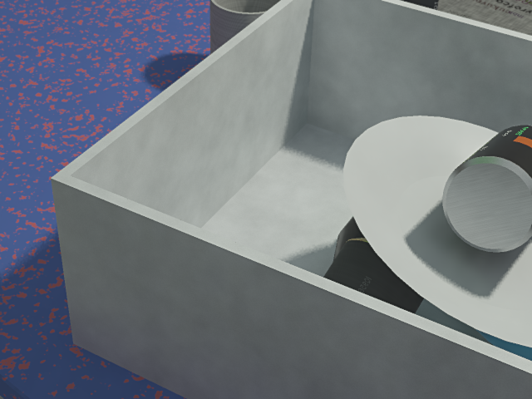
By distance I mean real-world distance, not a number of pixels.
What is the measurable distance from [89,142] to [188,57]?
0.207 meters

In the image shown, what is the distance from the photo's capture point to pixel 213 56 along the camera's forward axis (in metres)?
0.835

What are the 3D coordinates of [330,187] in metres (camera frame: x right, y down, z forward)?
(0.065, -0.012, 0.969)

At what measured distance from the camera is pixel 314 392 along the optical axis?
668 millimetres

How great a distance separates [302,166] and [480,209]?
31.1cm

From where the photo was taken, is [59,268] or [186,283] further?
[59,268]

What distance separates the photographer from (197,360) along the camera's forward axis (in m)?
0.718

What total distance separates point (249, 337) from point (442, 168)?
25.1cm

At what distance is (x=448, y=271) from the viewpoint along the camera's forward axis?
2.383 ft

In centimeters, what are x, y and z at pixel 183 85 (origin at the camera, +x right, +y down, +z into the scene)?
(-6.8, -9.4, 79.7)

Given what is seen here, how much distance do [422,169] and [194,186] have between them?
0.678 ft

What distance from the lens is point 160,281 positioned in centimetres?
69.0

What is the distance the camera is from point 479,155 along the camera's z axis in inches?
28.04

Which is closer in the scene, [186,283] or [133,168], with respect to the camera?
[186,283]

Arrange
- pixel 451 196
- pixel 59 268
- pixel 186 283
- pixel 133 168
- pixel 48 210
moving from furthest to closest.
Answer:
pixel 48 210
pixel 59 268
pixel 133 168
pixel 451 196
pixel 186 283

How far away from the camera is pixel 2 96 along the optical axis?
1.091 m

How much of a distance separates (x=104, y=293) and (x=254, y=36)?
0.287 metres

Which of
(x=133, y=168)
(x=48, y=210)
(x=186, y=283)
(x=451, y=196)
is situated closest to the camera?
(x=186, y=283)

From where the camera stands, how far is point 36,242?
0.895 m

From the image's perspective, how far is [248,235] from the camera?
90.6 centimetres

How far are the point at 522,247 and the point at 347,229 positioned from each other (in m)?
0.150

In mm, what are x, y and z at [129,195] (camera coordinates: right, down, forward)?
(-110, -3, 777)

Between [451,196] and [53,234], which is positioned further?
[53,234]
